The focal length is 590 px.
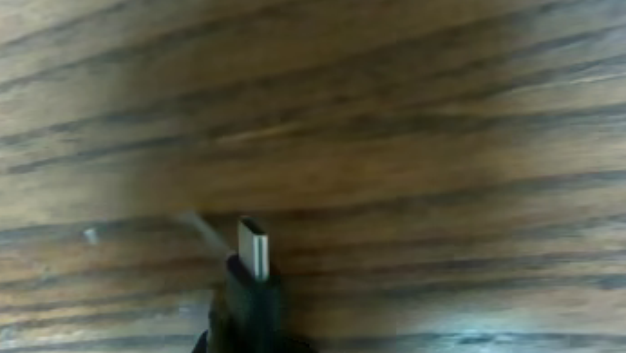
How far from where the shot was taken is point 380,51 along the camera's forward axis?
0.271 ft

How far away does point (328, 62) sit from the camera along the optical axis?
83 millimetres

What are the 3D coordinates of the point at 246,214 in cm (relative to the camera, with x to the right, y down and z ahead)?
(-1.0, 0.6, 9.1)

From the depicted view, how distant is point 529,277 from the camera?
0.298 feet

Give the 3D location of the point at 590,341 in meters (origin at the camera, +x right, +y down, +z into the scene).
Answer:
(0.042, 0.025, 0.093)

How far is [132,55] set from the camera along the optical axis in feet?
0.280

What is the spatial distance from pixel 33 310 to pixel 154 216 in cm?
3.0

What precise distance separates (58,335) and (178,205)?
3.4 centimetres

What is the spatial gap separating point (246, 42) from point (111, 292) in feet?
0.158

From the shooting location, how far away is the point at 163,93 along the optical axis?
0.087m

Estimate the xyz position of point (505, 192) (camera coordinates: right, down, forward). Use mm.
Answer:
(28, 2, 87)

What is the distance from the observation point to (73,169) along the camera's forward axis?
9.2 centimetres

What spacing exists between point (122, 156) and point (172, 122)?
0.034 ft

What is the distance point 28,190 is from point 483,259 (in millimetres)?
73

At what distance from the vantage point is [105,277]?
9.7cm

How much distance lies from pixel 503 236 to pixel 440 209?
1.0 cm

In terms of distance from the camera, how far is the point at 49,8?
84 millimetres

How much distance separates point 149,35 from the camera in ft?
0.276
